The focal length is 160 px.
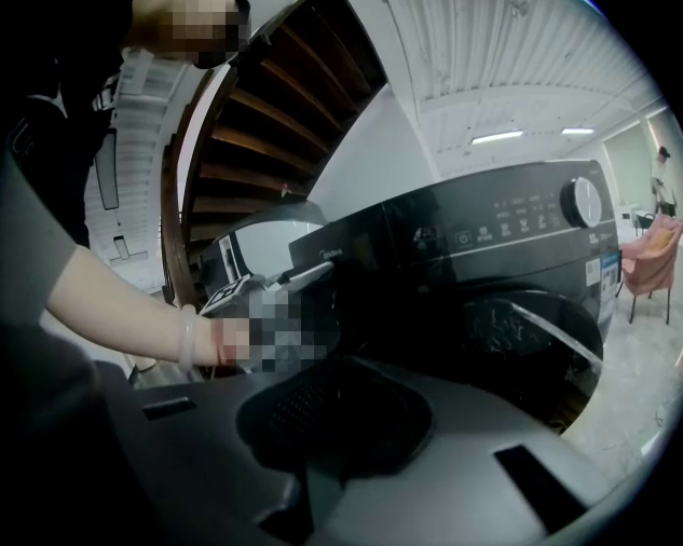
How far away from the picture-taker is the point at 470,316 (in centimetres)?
15.7

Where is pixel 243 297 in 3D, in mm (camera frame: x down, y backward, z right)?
(27, -165, -110)

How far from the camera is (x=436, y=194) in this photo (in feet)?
0.56

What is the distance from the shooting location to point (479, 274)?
15.9 centimetres

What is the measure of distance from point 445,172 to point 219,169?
12.020 feet

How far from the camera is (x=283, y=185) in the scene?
1520mm

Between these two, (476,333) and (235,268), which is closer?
(476,333)

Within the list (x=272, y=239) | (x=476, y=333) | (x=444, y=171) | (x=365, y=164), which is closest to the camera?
(x=476, y=333)

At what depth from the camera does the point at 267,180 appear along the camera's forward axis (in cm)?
134.0

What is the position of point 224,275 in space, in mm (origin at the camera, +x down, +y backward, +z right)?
(9, -605, -496)

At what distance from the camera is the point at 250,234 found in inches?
21.72

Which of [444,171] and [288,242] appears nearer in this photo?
[288,242]

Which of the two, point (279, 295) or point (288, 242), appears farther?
point (288, 242)

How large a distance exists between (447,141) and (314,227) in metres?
3.88

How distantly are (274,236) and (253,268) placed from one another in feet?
0.47

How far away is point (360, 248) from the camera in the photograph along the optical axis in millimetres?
234

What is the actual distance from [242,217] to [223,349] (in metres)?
1.69

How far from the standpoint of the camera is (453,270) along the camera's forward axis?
0.17 m

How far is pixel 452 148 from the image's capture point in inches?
102.26

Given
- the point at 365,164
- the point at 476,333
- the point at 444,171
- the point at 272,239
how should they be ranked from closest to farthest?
the point at 476,333, the point at 272,239, the point at 365,164, the point at 444,171

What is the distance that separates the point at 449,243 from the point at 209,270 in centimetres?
87.2

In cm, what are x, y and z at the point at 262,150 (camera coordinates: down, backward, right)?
(-99.0, -105.8, -63.3)

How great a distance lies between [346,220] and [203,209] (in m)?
1.41
